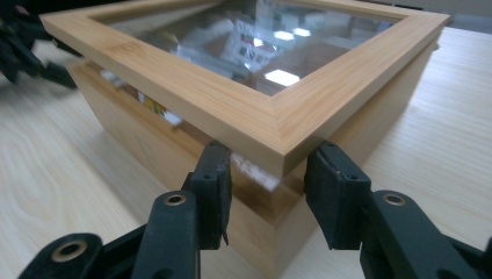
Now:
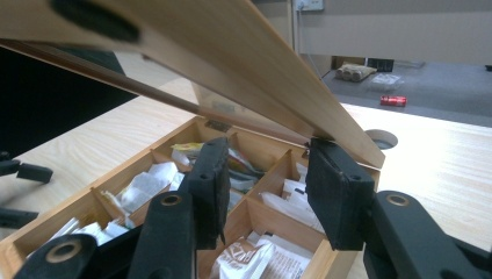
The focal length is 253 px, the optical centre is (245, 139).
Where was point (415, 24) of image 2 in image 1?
out of view
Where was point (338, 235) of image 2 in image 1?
on the gripper
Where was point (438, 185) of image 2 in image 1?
[478, 79]
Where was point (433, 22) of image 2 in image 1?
out of view
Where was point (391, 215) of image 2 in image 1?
on the gripper
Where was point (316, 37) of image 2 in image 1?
out of view
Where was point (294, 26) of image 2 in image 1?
out of view
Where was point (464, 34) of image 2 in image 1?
out of view
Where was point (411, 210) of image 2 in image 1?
on the gripper
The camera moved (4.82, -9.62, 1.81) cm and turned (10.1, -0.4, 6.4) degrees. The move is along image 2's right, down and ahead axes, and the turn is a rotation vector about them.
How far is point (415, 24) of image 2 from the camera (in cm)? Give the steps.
Match in image 1: out of view, so can't triangulate
Estimated depth ≈ 123.1 cm
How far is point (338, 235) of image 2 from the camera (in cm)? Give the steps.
Match in image 1: it moves with the camera, so can't triangulate
Estimated depth ≈ 7.4 cm
